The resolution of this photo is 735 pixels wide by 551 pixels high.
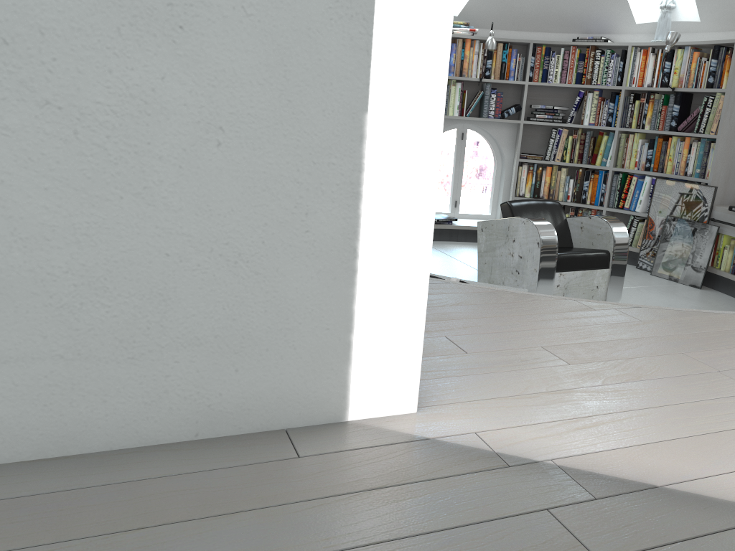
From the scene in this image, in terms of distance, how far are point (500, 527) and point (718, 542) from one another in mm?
351

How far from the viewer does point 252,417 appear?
1.25 meters

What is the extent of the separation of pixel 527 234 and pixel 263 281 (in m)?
3.38

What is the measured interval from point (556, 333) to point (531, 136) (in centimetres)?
510

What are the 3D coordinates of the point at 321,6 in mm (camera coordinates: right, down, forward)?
(-81, -435, 1109)

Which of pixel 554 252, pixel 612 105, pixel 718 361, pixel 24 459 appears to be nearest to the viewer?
pixel 24 459

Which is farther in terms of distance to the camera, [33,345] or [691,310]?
[691,310]

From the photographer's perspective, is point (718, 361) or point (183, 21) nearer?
point (183, 21)

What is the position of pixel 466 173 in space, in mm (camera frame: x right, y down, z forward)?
(5193, -4340, 33479)

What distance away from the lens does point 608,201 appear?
625cm

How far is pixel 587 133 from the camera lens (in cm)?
626

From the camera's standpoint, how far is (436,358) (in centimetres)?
170

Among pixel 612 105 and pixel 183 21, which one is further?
pixel 612 105

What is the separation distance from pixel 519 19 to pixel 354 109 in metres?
5.81

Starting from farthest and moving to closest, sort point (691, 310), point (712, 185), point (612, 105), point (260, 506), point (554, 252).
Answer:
point (612, 105) > point (712, 185) > point (554, 252) > point (691, 310) > point (260, 506)

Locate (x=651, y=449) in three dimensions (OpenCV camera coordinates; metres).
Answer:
(0.58, 0.40, 1.30)

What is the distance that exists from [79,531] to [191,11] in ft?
2.71

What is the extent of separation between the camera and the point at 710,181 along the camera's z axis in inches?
214

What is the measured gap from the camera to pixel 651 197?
5.94m

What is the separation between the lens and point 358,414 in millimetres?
1338

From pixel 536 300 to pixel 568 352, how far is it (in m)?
0.51

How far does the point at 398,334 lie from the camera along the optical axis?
1325mm

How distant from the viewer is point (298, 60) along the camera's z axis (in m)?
1.12
